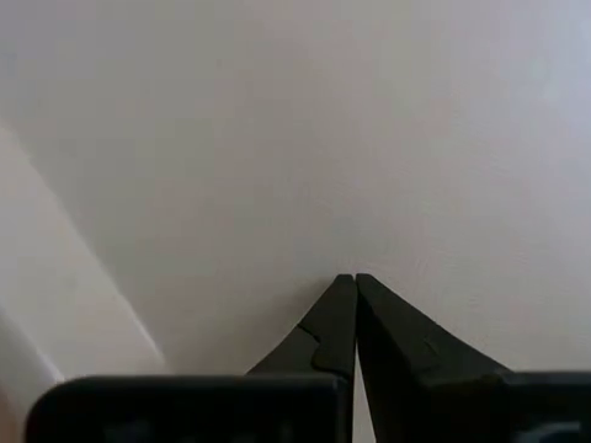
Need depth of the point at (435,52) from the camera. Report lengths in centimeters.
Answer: 11.7 centimeters
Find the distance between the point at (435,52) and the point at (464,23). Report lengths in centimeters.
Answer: 1.4 centimeters
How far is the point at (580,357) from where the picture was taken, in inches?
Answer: 4.7 inches
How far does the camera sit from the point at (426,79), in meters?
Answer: 0.116 meters
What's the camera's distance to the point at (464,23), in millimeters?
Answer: 118 millimeters
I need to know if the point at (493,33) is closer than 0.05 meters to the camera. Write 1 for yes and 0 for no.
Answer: 0
